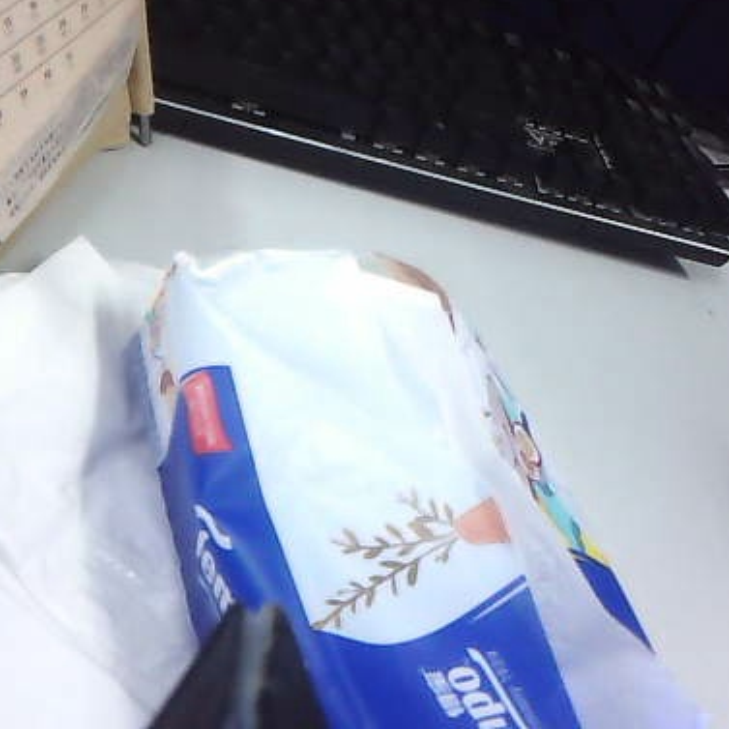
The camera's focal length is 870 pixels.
<question>Figure out the distance from the fingertips to the keyboard at pixel (441, 91).
[A] 127 cm
[B] 70 cm
[C] 39 cm
[D] 21 cm</question>
<answer>C</answer>
<question>need to line the fingers up with the tissue dispenser at pixel (374, 478), which way, left or right?
[A] left
[B] right</question>
<answer>B</answer>
